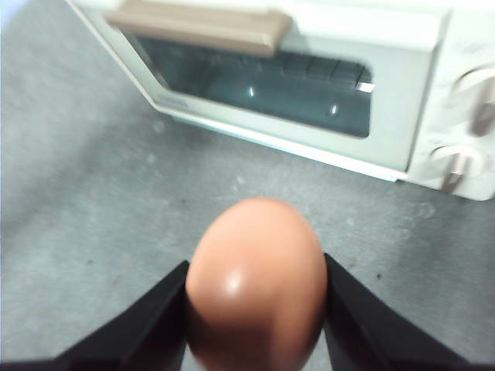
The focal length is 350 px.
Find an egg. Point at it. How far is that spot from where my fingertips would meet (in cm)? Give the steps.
Where the fingertips would meet: at (256, 268), depth: about 12.3 cm
Egg: at (257, 278), depth: about 8.6 cm
Forward = object depth - fingertip depth = 8.6 - 12.3 = -3.7 cm
Right of the fingertips: about 0.0 cm
Down from the fingertips: about -0.6 cm
Total distance = sqrt(forward^2 + right^2 + down^2) = sqrt((-3.7)^2 + 0.0^2 + (-0.6)^2) = 3.7 cm
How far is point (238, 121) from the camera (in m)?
0.37
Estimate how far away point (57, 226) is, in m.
0.42
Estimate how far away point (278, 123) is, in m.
0.33
